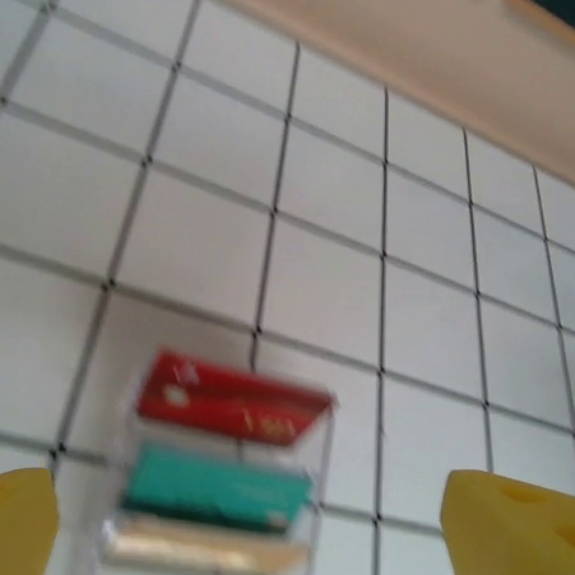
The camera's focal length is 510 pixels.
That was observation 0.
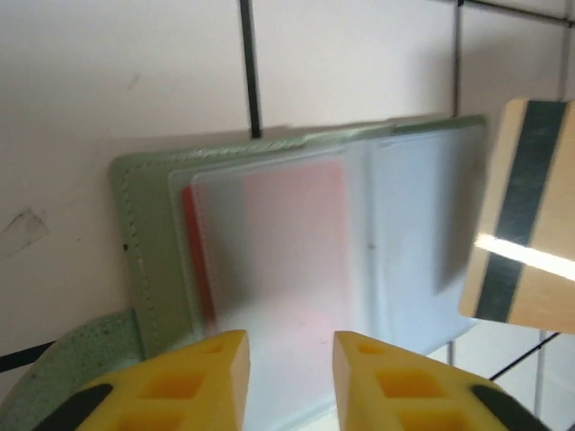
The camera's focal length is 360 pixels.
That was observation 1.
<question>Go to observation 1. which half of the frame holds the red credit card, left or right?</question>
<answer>left</answer>
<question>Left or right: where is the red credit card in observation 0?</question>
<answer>left</answer>
